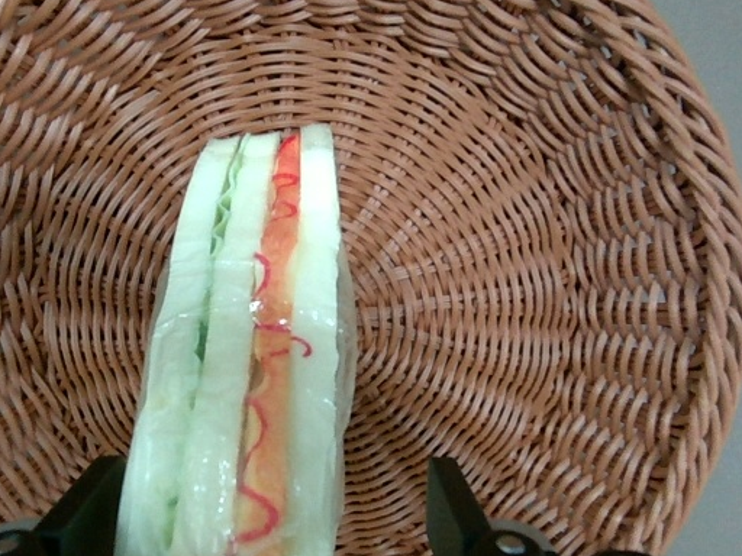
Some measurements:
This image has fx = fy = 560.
How far must the fingertips go to be at the sandwich @ (249,385)? Roughly is fine.
39 mm
In the image from the wrist camera, what shift lines the gripper up on the reddish-brown wicker basket @ (536,255)? Roughly is fine.
96 mm right; 56 mm up
